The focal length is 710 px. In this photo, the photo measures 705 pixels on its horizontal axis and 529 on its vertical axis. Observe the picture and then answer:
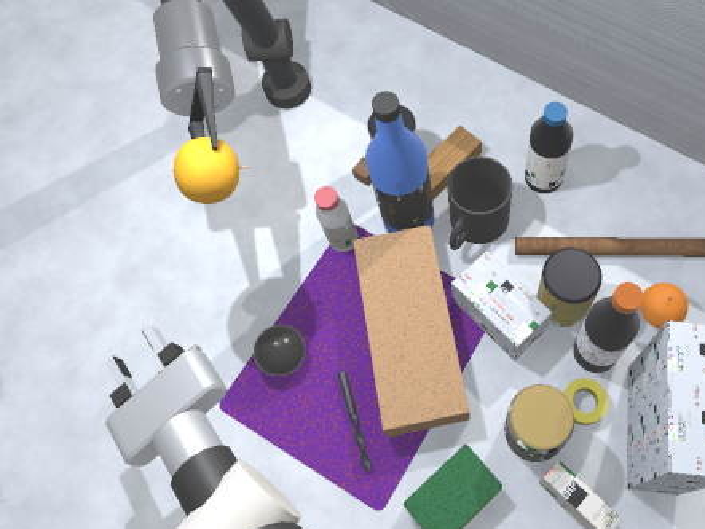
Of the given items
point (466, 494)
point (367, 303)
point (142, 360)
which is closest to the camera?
point (466, 494)

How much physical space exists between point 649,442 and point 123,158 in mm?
865

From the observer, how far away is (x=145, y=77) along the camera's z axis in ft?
3.97

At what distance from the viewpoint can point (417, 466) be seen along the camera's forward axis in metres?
0.92

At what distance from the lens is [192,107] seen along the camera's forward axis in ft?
2.53

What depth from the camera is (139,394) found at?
770mm

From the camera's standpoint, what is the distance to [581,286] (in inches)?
33.52

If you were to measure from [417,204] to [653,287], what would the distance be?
330 mm

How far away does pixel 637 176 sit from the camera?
1.01 metres

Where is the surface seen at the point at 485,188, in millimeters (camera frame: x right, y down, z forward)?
(195, -111, 1026)

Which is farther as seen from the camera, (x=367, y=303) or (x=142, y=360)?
(x=142, y=360)

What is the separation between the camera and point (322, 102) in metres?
1.14

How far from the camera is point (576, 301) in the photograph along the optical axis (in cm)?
84.8

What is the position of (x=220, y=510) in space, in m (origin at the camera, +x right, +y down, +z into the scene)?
(-0.112, 0.215, 0.663)

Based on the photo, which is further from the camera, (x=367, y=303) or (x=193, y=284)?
(x=193, y=284)

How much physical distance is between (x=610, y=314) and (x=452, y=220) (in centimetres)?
30.5

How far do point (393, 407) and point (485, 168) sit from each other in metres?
0.34
